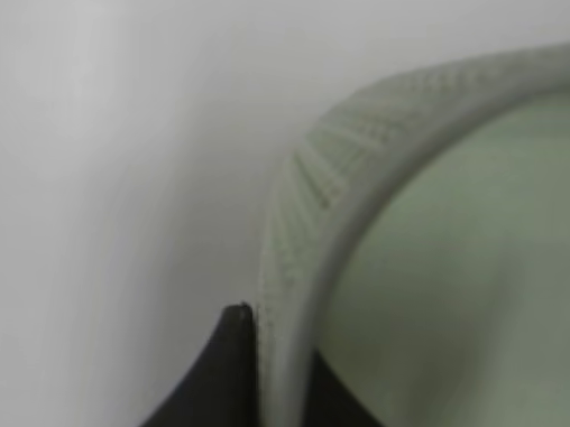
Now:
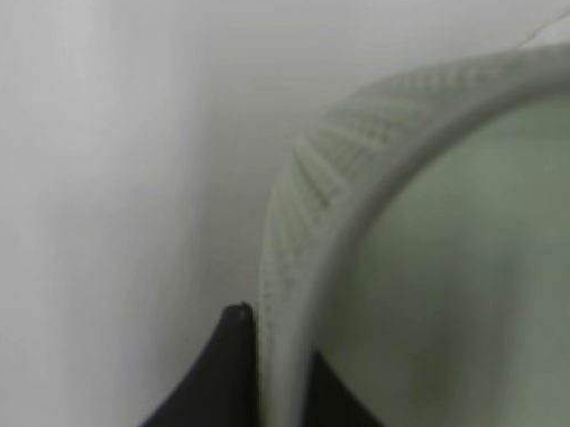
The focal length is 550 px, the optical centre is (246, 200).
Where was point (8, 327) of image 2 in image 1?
out of view
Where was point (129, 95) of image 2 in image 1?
[124, 295]
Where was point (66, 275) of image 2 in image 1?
[55, 418]
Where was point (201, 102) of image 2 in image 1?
[175, 304]
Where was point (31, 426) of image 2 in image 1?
out of view
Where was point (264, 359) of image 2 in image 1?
on the gripper
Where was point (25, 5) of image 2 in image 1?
[60, 232]
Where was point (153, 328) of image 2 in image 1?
out of view
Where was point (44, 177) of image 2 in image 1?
[51, 347]
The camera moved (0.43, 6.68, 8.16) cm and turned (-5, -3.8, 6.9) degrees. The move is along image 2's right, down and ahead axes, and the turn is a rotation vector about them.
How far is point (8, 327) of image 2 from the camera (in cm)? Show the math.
Same point in image 1: out of view, so can't triangulate
Estimated depth ~ 22.0 cm
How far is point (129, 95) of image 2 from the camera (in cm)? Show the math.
Same point in image 1: (124, 295)
Lens distortion: small
Without the rotation = (124, 295) rotated by (5, 3.8, -6.9) degrees = (172, 257)
Parallax in y = 257 - 95 = 162 px
Pixels from centre = 257 - 200 = 57 px
Depth = (focal length * move down - pixels from centre * move ahead) / parallax = (550 * 6.68 - 57 * 8.16) / 162 = (3674 - 465.12) / 162 = 3208.88 / 162 = 19.8 cm
